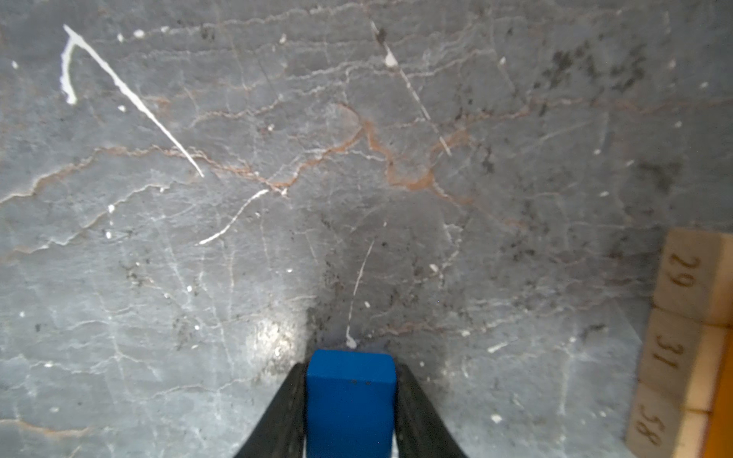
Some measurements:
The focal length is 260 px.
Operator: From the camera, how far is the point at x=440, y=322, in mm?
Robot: Around 94 millimeters.
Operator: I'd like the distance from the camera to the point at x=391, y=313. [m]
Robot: Around 0.095 meters.
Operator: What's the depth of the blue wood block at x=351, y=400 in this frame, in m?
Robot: Around 0.083 meters.
